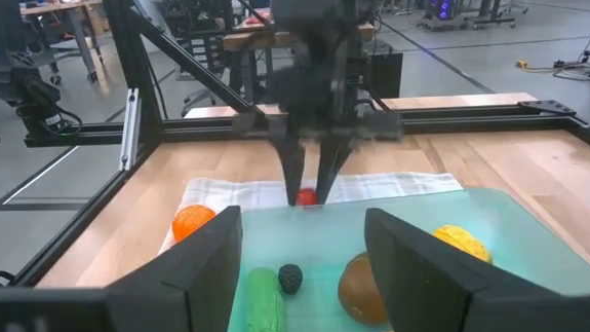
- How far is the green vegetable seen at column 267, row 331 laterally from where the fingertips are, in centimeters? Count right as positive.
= -1.4
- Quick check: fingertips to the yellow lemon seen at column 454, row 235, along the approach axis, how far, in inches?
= 6.2
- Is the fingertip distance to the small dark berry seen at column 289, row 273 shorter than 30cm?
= Yes
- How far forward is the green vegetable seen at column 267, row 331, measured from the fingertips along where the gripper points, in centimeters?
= 9.6
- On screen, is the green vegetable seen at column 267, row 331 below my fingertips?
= Yes
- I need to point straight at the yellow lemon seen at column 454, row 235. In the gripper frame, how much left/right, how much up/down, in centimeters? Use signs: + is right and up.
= [+14.9, -9.8]
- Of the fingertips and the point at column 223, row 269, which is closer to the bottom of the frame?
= The point at column 223, row 269
